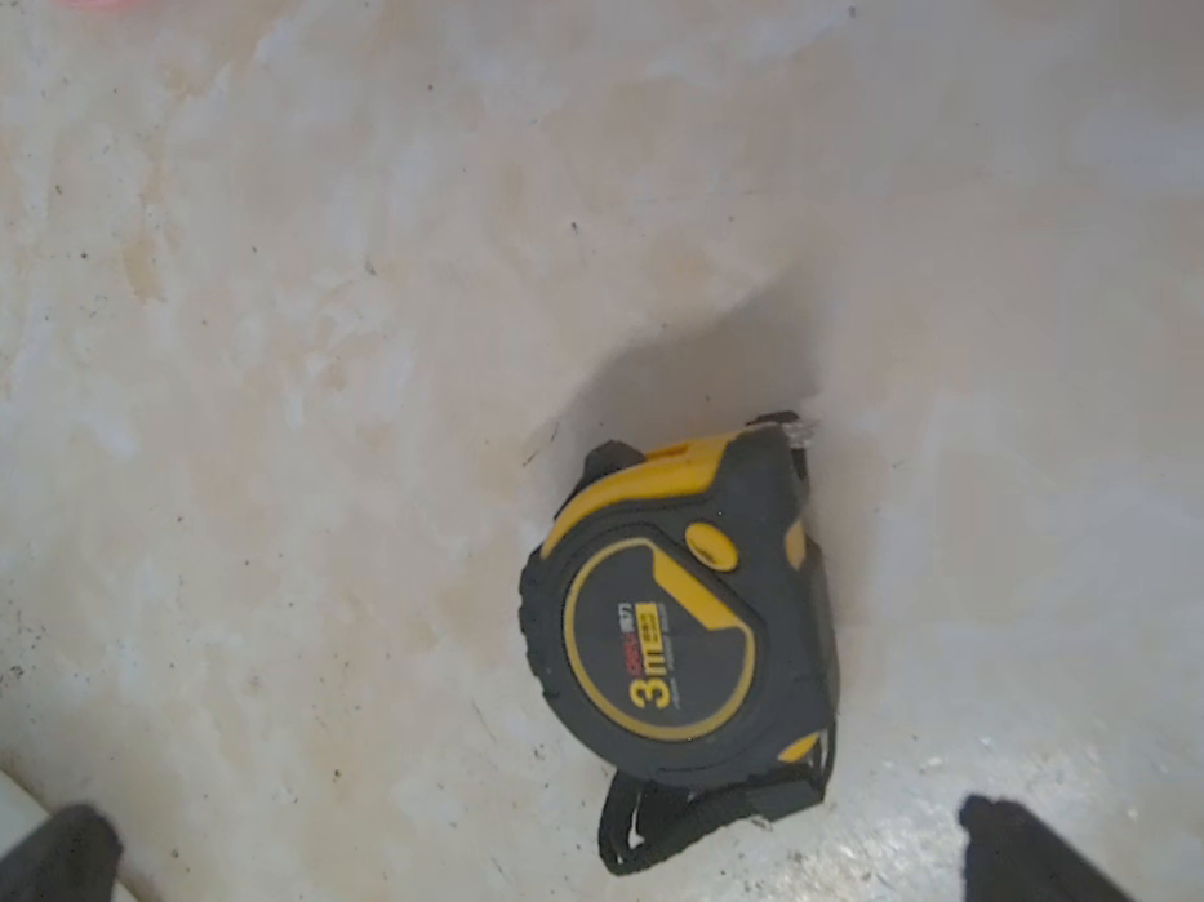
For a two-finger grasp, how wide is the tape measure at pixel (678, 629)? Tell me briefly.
About 2.4 inches.

